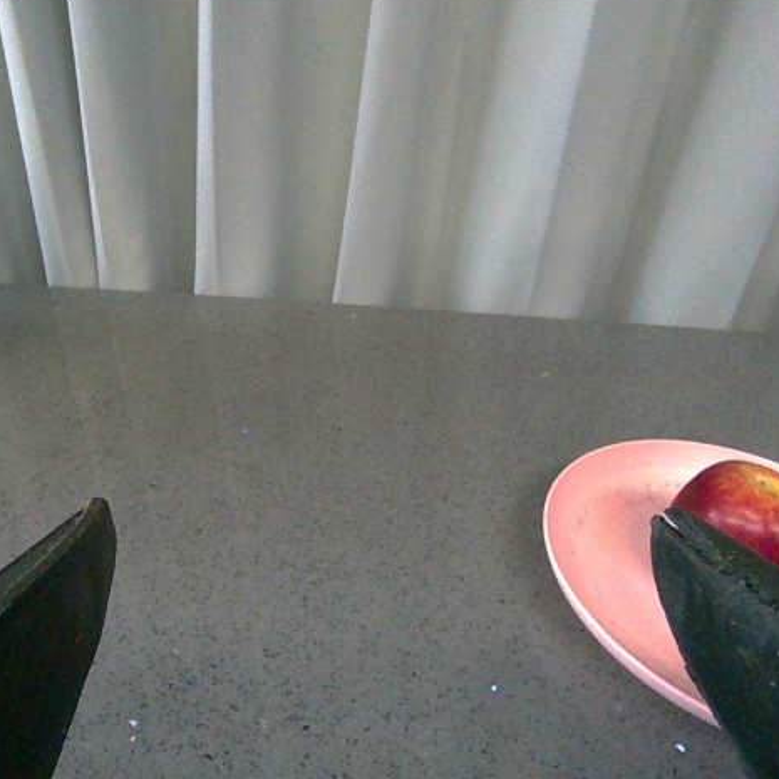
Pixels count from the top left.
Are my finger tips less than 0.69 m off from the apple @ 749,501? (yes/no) yes
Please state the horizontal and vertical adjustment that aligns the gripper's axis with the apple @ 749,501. right: 0.225 m; down: 0.163 m
